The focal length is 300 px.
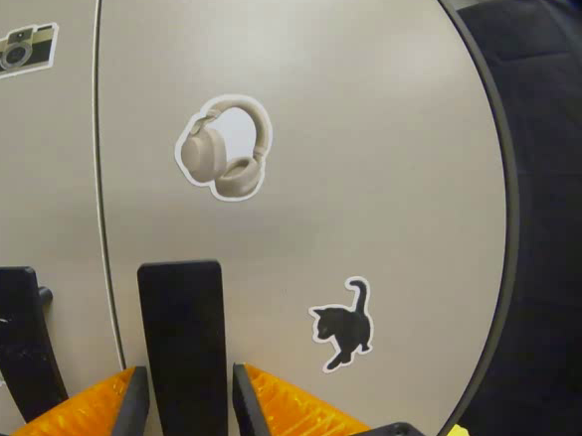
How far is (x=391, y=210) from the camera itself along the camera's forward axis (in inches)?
6.94

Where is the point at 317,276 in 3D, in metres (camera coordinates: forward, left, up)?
(0.160, -0.016, -0.035)

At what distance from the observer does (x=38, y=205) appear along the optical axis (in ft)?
0.341

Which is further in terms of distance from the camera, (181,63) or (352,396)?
(352,396)

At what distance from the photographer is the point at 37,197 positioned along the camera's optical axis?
0.340 feet

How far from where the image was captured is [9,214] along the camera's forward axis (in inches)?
3.84

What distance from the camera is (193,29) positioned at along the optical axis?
0.126 metres

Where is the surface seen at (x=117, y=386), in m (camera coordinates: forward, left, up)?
(0.099, 0.072, -0.089)

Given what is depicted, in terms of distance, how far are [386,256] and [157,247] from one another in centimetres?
13.2

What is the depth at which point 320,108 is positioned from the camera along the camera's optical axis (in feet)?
0.507

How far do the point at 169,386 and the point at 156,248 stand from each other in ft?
0.295

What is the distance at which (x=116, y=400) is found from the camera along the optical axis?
3.45 inches

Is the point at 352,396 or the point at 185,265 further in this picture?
the point at 352,396

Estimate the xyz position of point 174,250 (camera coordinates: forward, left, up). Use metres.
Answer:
(0.131, 0.053, -0.017)

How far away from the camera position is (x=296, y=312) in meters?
0.158

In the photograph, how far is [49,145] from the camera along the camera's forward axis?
4.10 inches

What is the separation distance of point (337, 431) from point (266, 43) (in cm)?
20.6

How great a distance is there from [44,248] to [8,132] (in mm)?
74

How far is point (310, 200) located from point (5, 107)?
0.566 ft

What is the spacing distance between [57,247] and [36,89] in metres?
0.098
